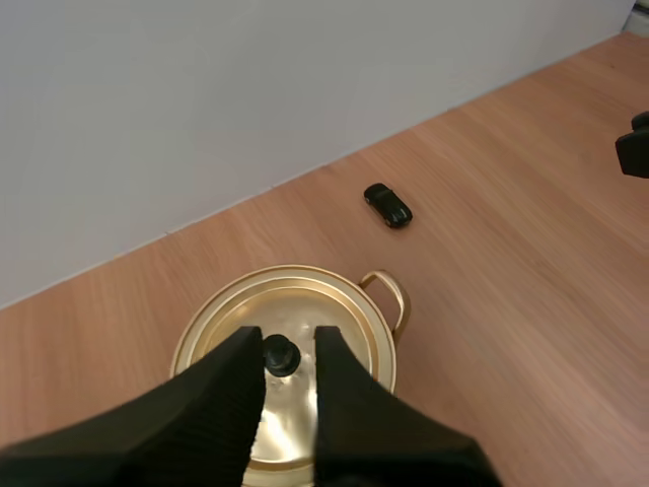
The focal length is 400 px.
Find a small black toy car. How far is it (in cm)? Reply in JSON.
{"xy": [381, 198], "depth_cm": 44.9}
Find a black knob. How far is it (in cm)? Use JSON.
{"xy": [282, 357], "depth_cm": 27.8}
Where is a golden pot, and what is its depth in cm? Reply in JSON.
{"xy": [285, 299], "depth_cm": 32.3}
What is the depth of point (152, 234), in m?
0.459
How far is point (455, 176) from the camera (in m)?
0.482
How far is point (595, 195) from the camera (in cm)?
44.6
